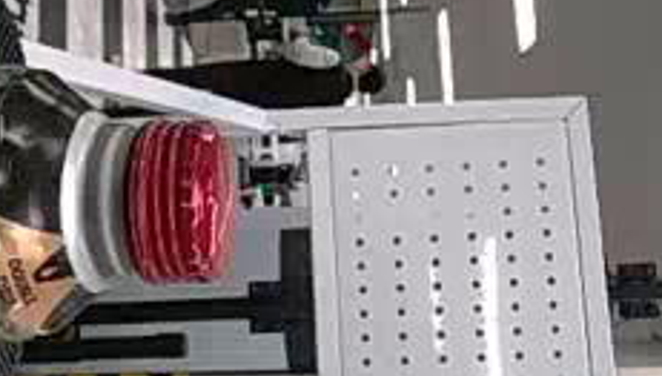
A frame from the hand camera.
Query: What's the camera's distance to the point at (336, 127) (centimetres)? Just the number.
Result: 44
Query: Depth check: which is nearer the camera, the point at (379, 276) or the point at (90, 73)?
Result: point at (90, 73)
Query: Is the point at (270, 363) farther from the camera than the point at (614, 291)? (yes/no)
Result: Yes
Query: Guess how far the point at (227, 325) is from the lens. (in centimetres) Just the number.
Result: 211
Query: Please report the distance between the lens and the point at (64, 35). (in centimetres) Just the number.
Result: 312
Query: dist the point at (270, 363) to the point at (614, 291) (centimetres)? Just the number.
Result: 116
